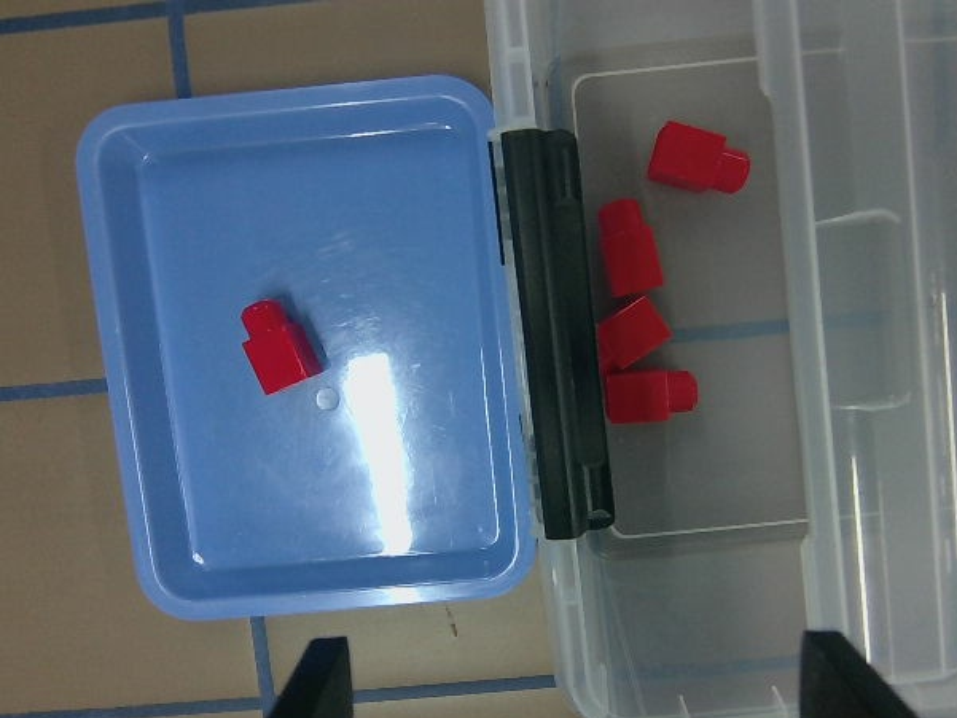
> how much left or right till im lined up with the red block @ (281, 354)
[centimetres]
16.3 cm to the left
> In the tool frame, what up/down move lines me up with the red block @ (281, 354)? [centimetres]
4.2 cm up
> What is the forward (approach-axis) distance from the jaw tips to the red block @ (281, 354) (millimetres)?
roughly 314 mm
